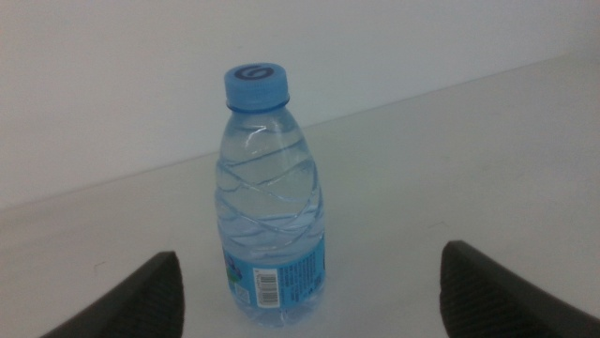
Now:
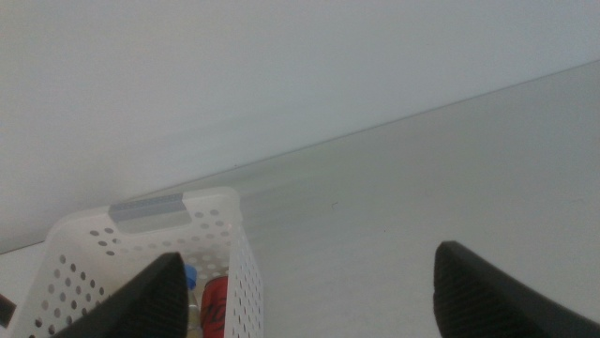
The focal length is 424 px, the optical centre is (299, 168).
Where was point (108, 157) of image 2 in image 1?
out of view
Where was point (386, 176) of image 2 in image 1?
[181, 214]
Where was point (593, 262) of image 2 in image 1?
hidden
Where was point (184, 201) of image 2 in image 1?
out of view
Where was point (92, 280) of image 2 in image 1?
out of view
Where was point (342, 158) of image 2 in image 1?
[122, 197]
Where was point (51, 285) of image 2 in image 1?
out of view
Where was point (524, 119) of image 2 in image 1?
[350, 149]
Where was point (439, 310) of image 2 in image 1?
on the gripper
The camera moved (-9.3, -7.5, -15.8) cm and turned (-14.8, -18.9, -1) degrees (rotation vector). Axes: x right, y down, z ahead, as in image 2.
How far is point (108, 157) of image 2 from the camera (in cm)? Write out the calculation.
Match in image 1: out of view, so can't triangulate
Estimated depth ≈ 57.1 cm
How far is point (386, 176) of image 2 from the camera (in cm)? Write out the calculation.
Match in image 1: (181, 214)
Lens distortion: small
With the camera's turn undone = (181, 214) rotated by (14.8, 18.9, 1) degrees = (324, 102)
Parallax in y = 102 − 176 = -74 px
Pixels from centre = 102 − 168 = -66 px
Depth = (focal length × move down − pixels from centre × move ahead) ÷ parallax = (424 × (-7.5) − (-66) × (-15.8)) ÷ (-74) = (-3180 − 1042.8) ÷ (-74) = -4222.8 ÷ (-74) = 57.1 cm
